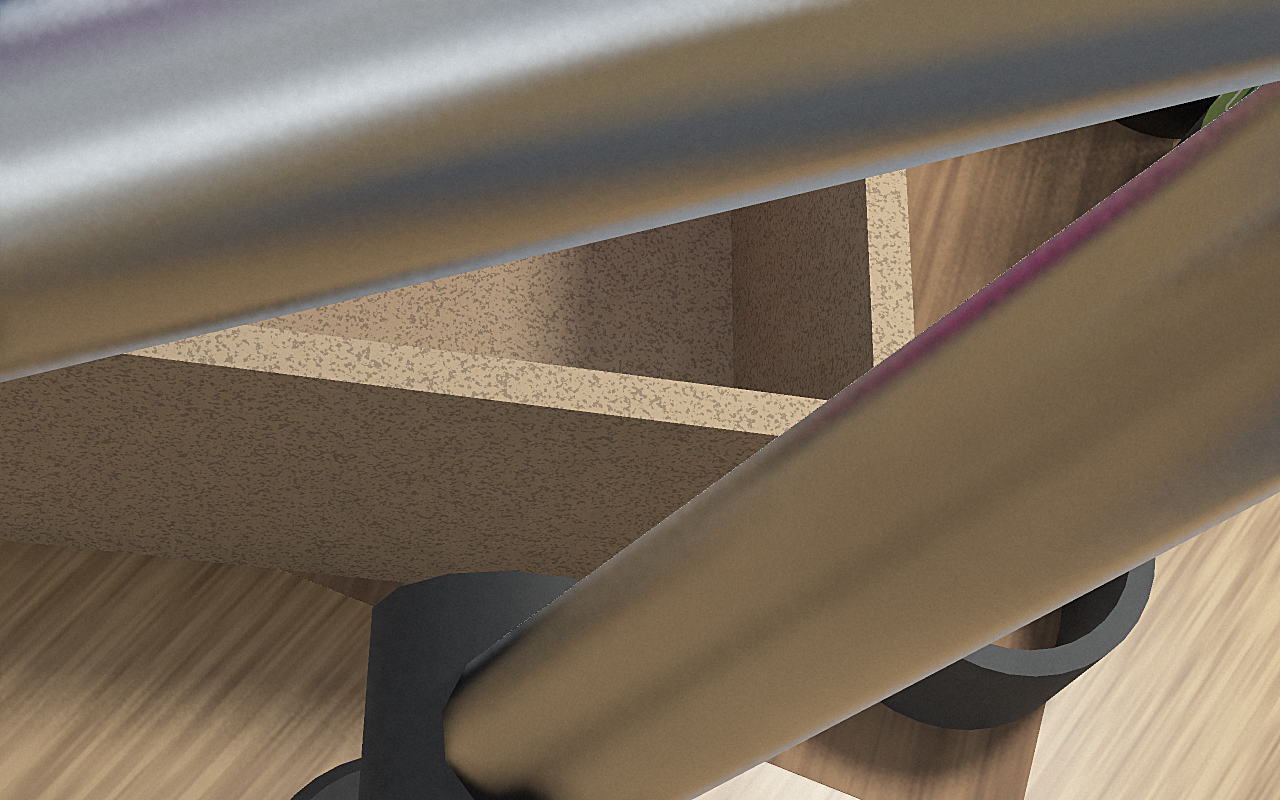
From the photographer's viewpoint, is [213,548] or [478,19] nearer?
[478,19]

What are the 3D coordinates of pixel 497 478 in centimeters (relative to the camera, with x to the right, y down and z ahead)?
(-3.7, 2.0, 61.0)

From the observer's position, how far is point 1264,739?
72.7 centimetres

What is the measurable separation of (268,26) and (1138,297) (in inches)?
5.17

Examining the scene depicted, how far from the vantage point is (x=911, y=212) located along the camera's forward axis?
30.60 inches

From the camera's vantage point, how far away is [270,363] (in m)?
0.558

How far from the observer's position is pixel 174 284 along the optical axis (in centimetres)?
23.2

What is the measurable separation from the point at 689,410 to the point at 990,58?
1.231 feet

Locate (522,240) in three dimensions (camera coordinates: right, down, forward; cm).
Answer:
(-1.1, -1.5, 23.1)

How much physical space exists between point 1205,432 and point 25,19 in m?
0.158

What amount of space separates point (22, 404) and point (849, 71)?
0.400 metres

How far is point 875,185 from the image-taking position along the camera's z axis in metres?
0.628

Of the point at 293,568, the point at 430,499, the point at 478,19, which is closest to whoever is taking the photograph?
the point at 478,19

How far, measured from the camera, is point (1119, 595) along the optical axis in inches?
26.77

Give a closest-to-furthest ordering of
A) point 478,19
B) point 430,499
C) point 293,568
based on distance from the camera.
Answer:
point 478,19
point 430,499
point 293,568

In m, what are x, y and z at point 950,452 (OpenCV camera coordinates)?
(0.044, 0.007, 0.337)

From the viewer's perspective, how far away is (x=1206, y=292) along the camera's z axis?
294 millimetres

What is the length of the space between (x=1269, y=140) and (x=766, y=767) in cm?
41.8

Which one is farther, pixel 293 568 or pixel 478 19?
pixel 293 568

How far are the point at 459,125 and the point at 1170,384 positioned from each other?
4.81 inches

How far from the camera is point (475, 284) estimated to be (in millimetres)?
718

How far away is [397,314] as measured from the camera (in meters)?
0.706
